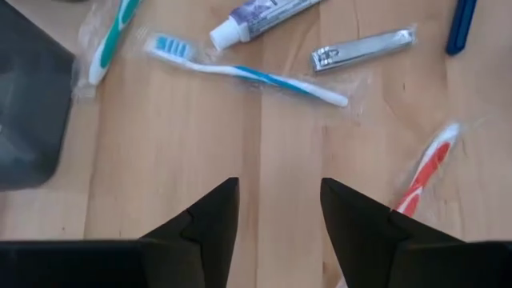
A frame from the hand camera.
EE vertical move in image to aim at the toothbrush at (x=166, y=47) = up
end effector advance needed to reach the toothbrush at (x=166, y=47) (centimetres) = 12.3
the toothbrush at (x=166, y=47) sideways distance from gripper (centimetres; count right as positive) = -8.4
